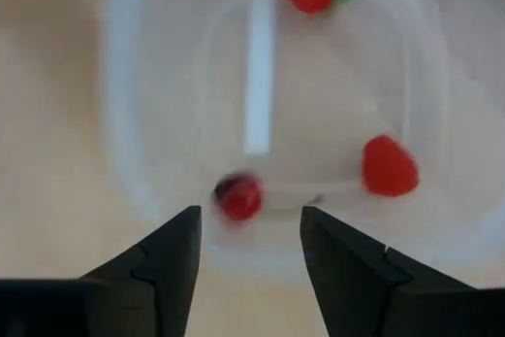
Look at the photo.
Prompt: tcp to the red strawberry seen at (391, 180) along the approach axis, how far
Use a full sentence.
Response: In the pointing direction, the distance still to close between the jaws and the red strawberry seen at (391, 180) is 34 mm.

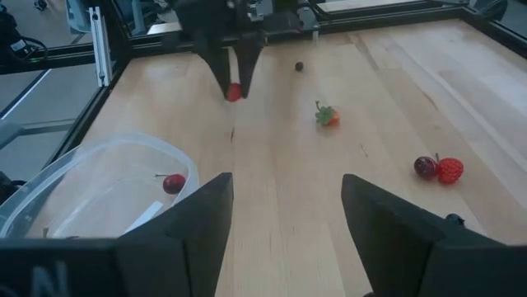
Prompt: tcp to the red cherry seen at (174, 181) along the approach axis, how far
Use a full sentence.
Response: In the pointing direction, the distance still to close between the jaws and the red cherry seen at (174, 181) is 172 mm.

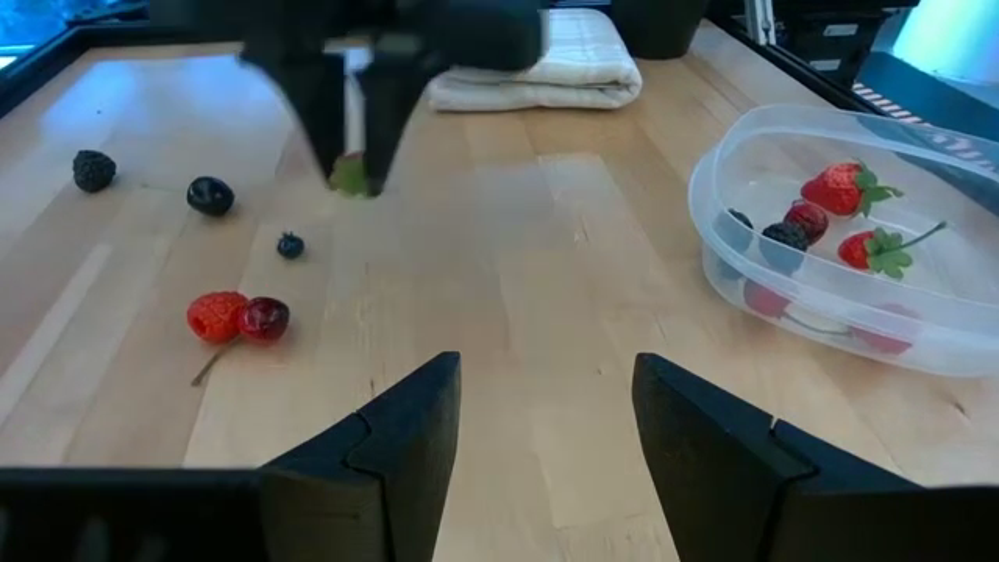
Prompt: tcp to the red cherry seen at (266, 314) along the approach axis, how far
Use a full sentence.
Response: In the pointing direction, the distance still to close between the jaws and the red cherry seen at (266, 314) is 118 mm.

